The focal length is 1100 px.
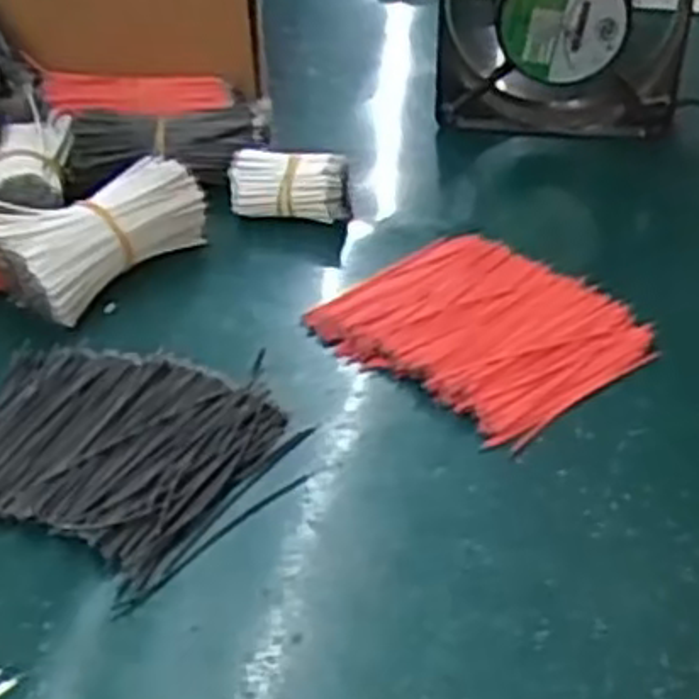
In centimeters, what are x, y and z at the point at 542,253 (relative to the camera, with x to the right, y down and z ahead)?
(10.1, -5.0, 57.8)

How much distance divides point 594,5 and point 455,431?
243 millimetres

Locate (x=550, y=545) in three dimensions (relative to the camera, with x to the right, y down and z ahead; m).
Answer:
(0.064, 0.062, 0.348)

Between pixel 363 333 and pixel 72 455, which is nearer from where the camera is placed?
pixel 72 455

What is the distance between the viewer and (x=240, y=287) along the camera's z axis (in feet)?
1.542

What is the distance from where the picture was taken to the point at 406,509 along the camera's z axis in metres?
0.360

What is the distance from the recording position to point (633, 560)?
1.122 ft

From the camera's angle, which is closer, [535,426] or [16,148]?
[535,426]

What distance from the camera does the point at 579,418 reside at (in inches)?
15.54

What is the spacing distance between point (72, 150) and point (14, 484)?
20.7 cm

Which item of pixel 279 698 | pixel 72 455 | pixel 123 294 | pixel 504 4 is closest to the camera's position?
pixel 279 698

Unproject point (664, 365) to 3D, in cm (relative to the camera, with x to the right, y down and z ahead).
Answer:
(12.1, 0.6, 42.0)

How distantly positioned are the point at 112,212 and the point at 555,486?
0.214 meters

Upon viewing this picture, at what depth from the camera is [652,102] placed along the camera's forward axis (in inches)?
21.73

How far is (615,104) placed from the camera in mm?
556

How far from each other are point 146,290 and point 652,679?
0.855 feet

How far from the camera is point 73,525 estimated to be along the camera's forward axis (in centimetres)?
34.7

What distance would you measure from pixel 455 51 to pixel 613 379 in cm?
22.4

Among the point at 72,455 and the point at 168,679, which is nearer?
the point at 168,679

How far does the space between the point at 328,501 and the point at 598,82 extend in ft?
0.966

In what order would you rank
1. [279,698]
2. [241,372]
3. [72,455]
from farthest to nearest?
1. [241,372]
2. [72,455]
3. [279,698]

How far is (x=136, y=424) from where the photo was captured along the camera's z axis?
380 millimetres

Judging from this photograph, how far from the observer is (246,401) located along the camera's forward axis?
399mm
